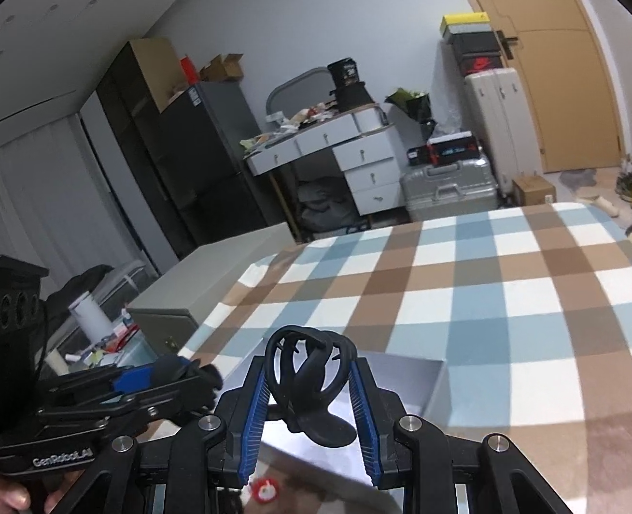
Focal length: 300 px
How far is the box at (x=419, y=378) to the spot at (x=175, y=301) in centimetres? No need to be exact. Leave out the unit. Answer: 53
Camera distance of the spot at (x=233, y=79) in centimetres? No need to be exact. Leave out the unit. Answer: 204
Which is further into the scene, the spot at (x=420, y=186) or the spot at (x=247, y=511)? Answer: spot at (x=420, y=186)
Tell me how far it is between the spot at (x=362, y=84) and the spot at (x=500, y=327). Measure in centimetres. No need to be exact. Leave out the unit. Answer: 168
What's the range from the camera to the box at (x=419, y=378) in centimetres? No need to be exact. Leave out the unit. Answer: 19
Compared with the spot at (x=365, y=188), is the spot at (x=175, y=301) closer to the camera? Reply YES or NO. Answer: YES
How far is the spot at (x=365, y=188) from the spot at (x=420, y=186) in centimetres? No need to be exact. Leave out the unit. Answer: 44
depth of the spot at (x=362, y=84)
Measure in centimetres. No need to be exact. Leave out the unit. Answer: 153
